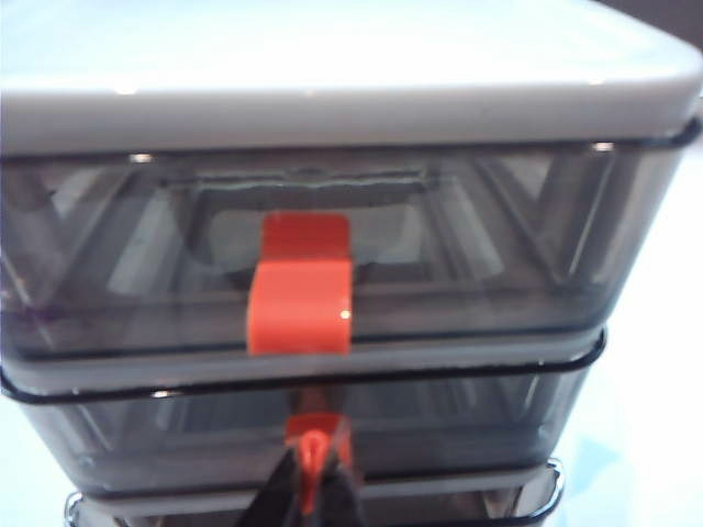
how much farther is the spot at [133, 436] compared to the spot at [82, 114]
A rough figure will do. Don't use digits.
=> four centimetres
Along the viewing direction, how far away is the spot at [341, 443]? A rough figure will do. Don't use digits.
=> eleven centimetres
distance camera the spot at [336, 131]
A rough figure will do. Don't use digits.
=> seven centimetres
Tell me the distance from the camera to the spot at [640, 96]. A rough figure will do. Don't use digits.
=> seven centimetres
